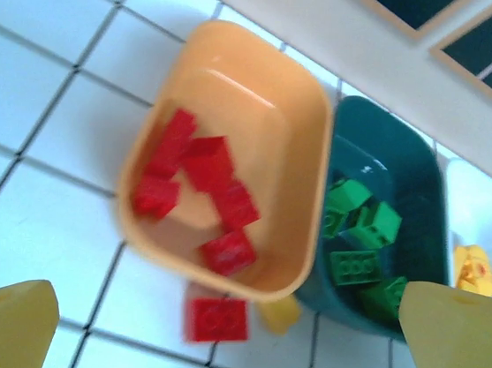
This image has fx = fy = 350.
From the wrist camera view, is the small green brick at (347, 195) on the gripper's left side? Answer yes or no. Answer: No
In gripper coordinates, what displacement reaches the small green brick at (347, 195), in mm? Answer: Measured from the fingertips in the end effector's frame, the small green brick at (347, 195) lies 130 mm to the right, 116 mm down and 255 mm forward.
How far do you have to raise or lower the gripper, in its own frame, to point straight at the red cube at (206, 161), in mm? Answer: The up/down move of the end effector in its own frame that lines it up with the red cube at (206, 161) is 49 mm down.
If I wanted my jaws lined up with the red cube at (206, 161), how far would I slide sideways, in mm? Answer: Roughly 17 mm to the left for the red cube at (206, 161).
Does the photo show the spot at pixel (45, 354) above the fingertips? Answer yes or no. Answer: No.
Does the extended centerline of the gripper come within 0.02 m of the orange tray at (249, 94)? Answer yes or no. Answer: No
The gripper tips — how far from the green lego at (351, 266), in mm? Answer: That's about 292 mm.
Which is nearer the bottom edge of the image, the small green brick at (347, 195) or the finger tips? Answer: The finger tips are nearer the bottom of the image than the small green brick at (347, 195).
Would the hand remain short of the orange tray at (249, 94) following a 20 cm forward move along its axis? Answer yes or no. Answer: Yes
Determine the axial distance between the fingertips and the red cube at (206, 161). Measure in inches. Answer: 7.6 in forward.
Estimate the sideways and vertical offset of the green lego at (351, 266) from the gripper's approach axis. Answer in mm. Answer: The alignment correction needed for the green lego at (351, 266) in the end effector's frame is 126 mm to the right and 169 mm down.
